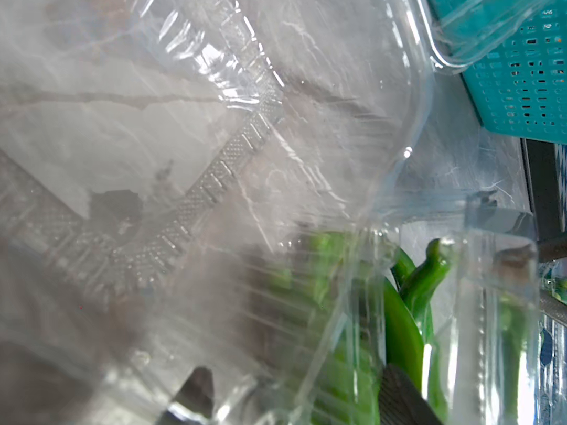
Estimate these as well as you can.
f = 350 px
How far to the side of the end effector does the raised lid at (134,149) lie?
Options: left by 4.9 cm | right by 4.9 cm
left by 4.9 cm
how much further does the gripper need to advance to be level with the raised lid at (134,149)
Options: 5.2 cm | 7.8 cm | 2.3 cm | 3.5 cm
3.5 cm
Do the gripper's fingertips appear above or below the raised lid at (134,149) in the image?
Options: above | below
below
